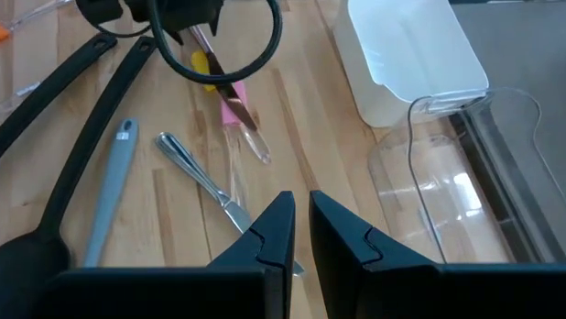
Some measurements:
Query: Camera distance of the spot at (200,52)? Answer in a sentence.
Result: By my estimate, the spot at (200,52) is 38 cm from the camera.
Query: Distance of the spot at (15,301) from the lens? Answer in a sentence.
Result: The camera sees the spot at (15,301) at a depth of 24 cm.
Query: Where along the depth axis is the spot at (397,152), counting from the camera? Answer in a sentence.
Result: The spot at (397,152) lies at roughly 39 cm from the camera.
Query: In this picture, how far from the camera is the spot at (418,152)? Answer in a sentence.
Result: The spot at (418,152) has a depth from the camera of 40 cm.
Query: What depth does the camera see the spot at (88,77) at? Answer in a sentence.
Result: Seen from the camera, the spot at (88,77) lies at a depth of 34 cm.
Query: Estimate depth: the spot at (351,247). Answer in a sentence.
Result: The spot at (351,247) has a depth from the camera of 7 cm.
